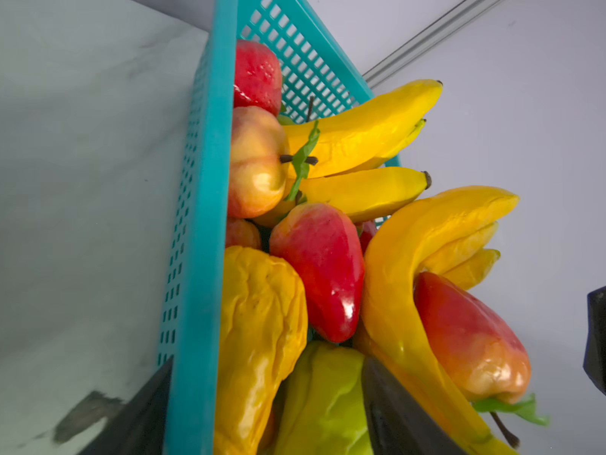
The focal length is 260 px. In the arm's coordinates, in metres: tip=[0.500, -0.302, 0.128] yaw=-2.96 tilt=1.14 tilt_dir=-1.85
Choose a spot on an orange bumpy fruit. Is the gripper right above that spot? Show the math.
Orange bumpy fruit: at (261, 334)
Spot straight below the gripper: (267, 372)
Offset right in the picture ≈ -0.003 m
Offset up in the picture ≈ 0.012 m
Picture right, in the arm's axes = (cos(yaw), sin(yaw)) = (cos(-2.96), sin(-2.96)) = (-0.984, -0.181)
Picture up, in the arm's axes = (-sin(yaw), cos(yaw)) = (0.181, -0.984)
Move = offset right × picture right + offset up × picture up = -0.003 × (-0.984, -0.181) + 0.012 × (0.181, -0.984) = (0.005, -0.011) m
Target = tip + move = (0.500, -0.302) + (0.005, -0.011) = (0.505, -0.313) m
Distance to move = √(0.005² + (-0.011)²) = 0.012 m
Lined up (within 0.02 m)? 0.012 < 0.02, so yes
